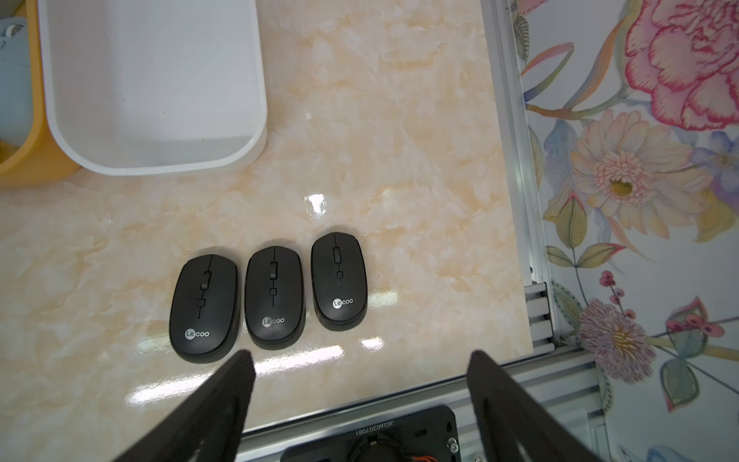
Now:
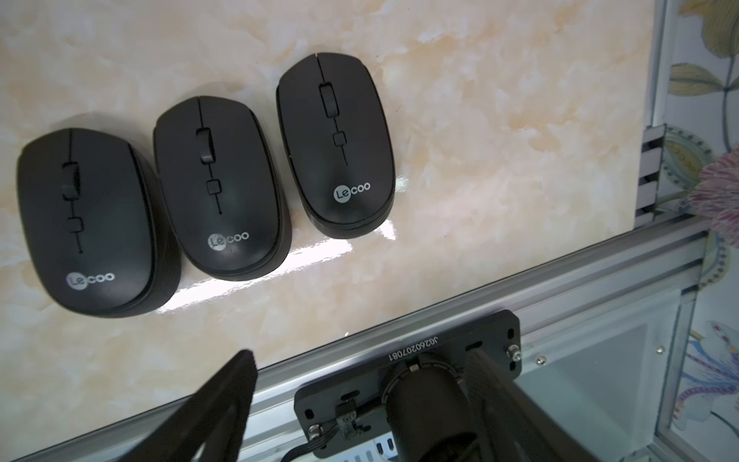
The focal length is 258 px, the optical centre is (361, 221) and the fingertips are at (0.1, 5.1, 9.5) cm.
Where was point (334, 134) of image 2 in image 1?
[337, 272]
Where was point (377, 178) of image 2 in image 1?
[357, 296]
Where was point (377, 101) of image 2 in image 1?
[360, 256]
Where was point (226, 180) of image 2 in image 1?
[279, 289]
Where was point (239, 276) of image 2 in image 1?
[271, 345]
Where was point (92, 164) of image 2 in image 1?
[218, 273]
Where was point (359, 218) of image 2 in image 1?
[345, 318]
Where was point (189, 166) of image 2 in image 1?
[263, 279]
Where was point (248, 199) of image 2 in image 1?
[288, 300]
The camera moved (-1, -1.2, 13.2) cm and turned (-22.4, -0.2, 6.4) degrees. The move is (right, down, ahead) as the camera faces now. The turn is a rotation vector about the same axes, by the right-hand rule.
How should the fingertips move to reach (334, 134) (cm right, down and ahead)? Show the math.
Same point in image 1: (337, 272)
Lens distortion: small, but non-square pixels can throw off triangulation
Depth by eye ≈ 13.4 cm
Right of the camera ≈ -1.4 cm
Down from the camera ≈ -4.2 cm
From the fingertips = (right, down, depth) - fingertips = (-1.4, -4.2, 13.4) - (0.1, 5.1, 9.5) = (-1.5, -9.3, 3.9) cm
Would the fingertips close on that exact spot? no
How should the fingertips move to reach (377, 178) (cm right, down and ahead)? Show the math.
Same point in image 1: (357, 296)
Lens distortion: small, but non-square pixels can throw off triangulation
Depth by eye ≈ 14.2 cm
Right of the camera ≈ 0.9 cm
Down from the camera ≈ -2.2 cm
From the fingertips = (right, down, depth) - fingertips = (0.9, -2.2, 14.2) - (0.1, 5.1, 9.5) = (0.8, -7.3, 4.7) cm
Would the fingertips close on that exact spot? no
